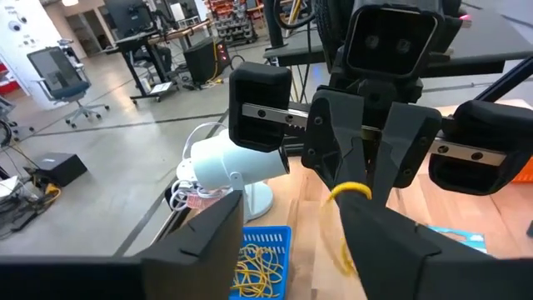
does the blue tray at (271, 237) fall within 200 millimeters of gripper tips no
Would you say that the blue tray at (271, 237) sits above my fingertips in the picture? no
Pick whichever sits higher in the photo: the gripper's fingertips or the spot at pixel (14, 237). the gripper's fingertips
